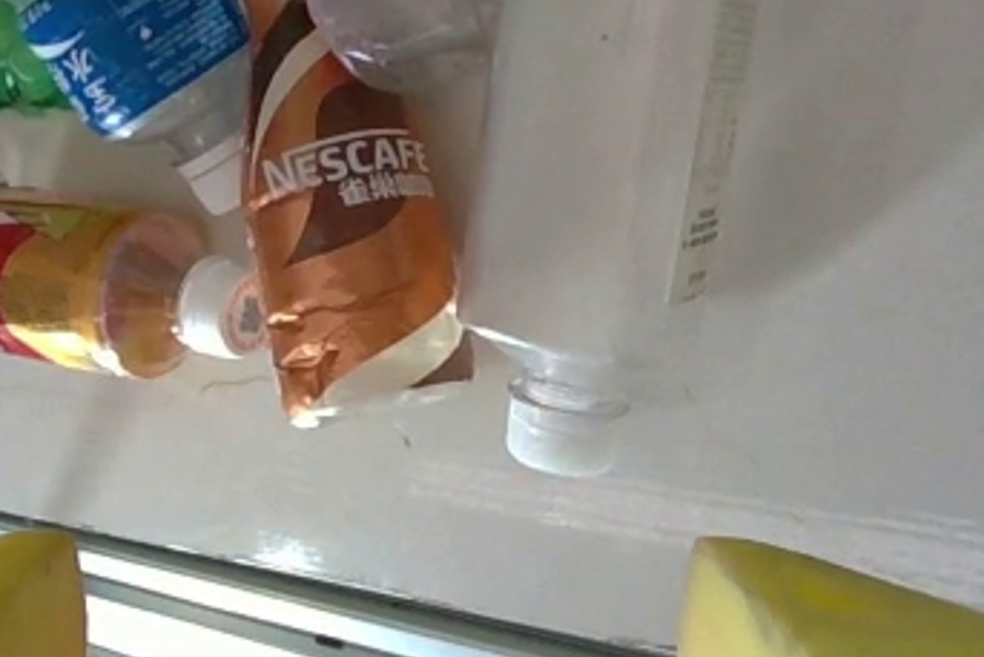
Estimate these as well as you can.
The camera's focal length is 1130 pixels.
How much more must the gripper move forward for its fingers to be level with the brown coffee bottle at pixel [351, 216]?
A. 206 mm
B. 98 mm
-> A
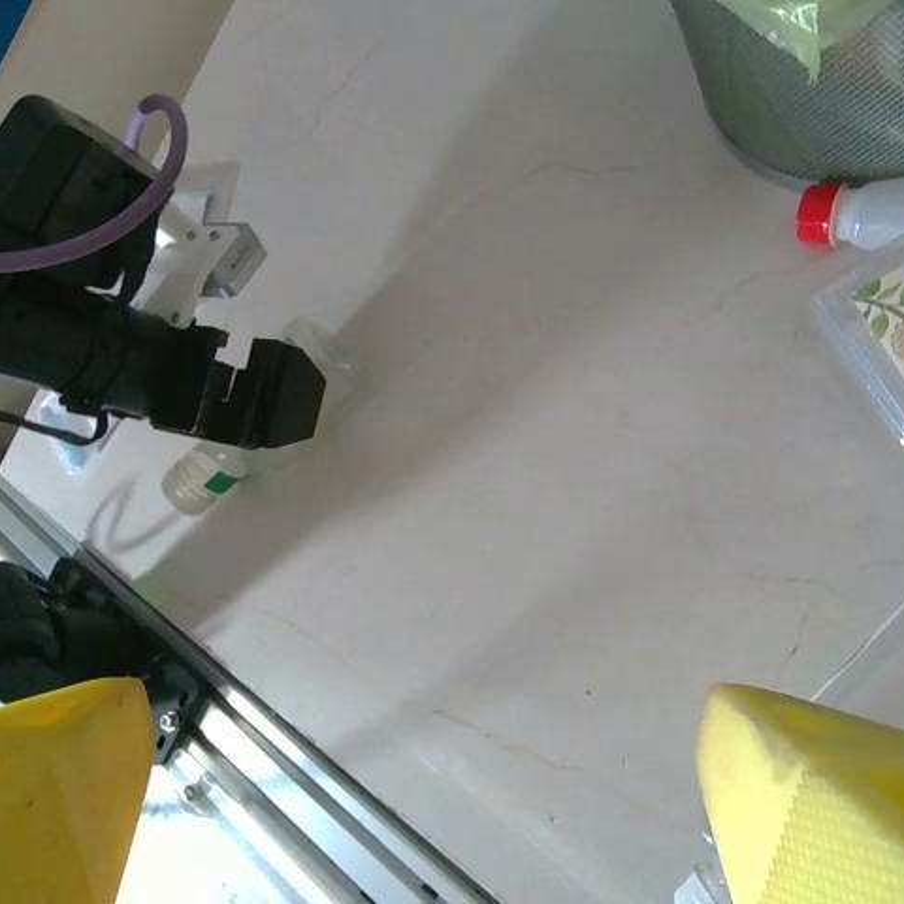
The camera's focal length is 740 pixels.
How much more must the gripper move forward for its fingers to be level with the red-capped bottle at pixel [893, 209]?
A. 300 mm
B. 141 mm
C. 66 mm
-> A
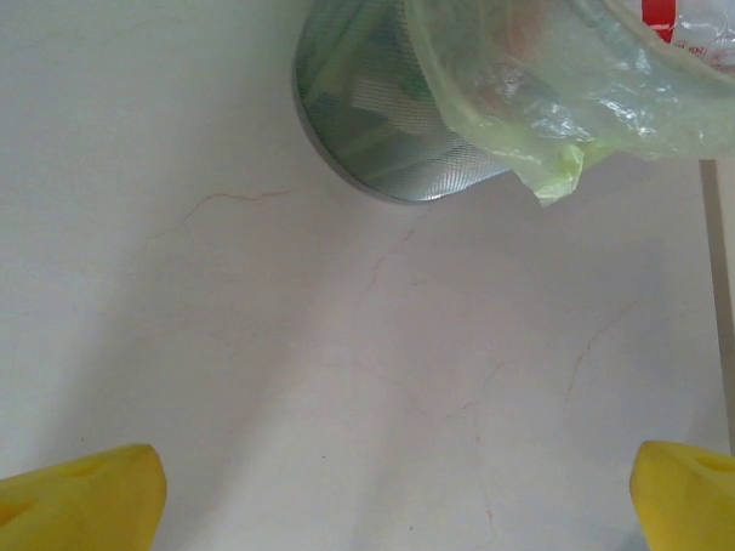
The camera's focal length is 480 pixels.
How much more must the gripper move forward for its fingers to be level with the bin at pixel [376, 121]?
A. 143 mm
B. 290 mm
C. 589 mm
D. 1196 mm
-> B
